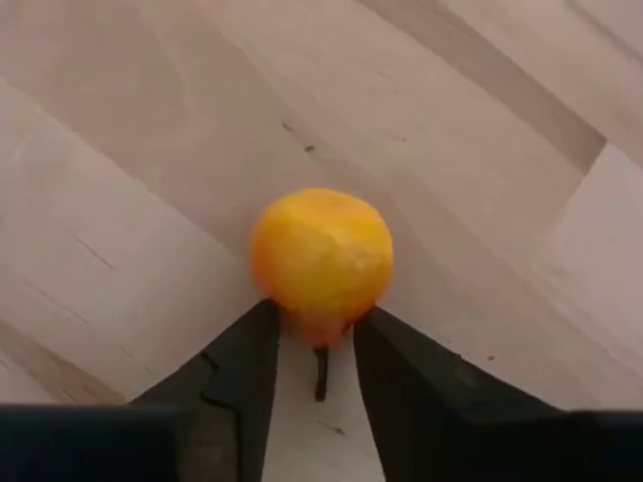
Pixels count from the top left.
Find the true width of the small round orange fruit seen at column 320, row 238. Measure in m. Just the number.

0.030

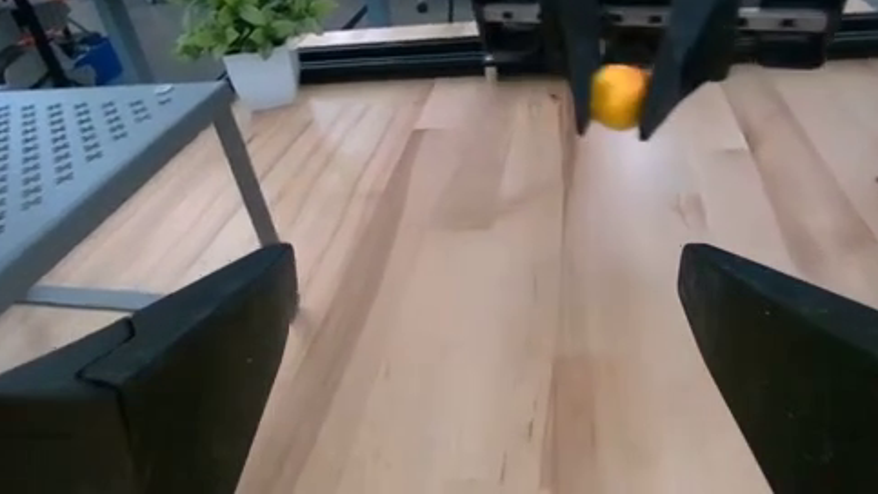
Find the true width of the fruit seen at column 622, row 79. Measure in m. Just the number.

0.023

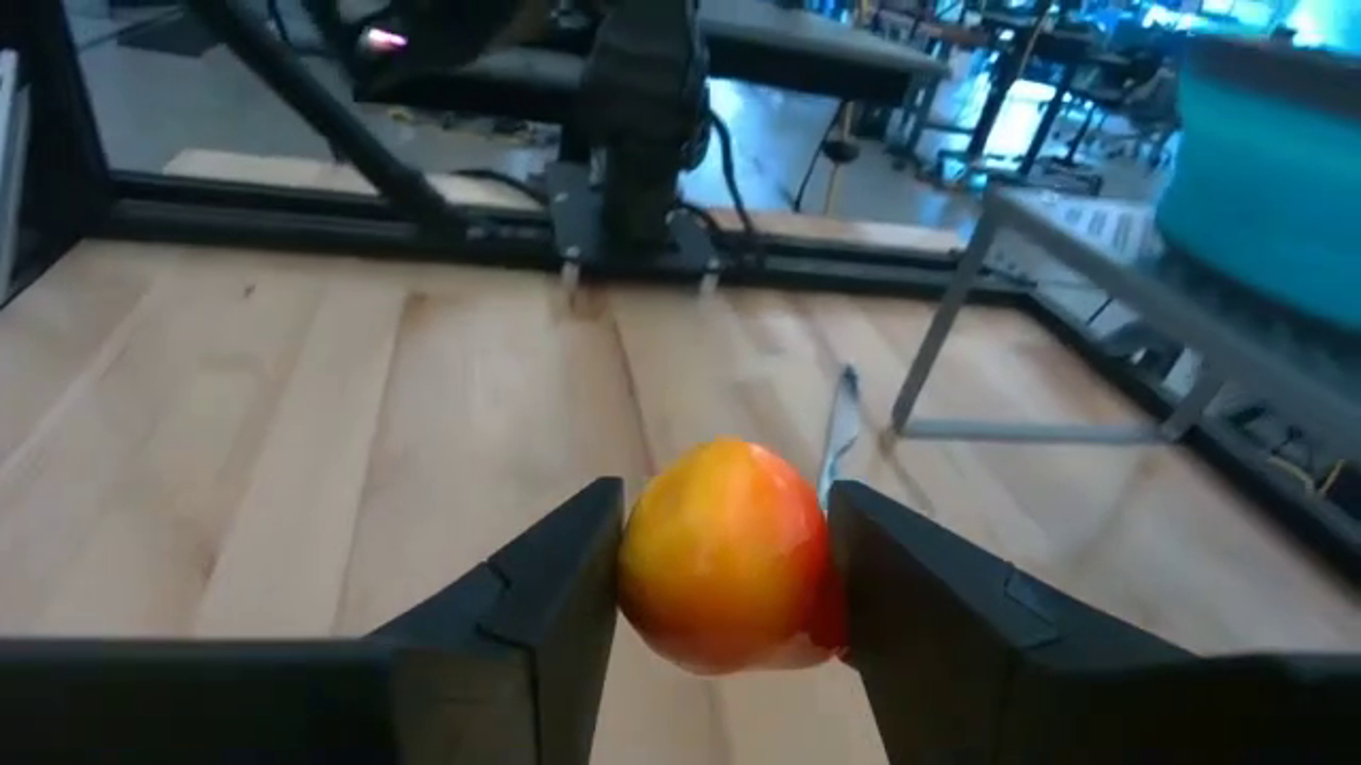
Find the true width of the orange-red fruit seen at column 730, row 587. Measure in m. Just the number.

0.027

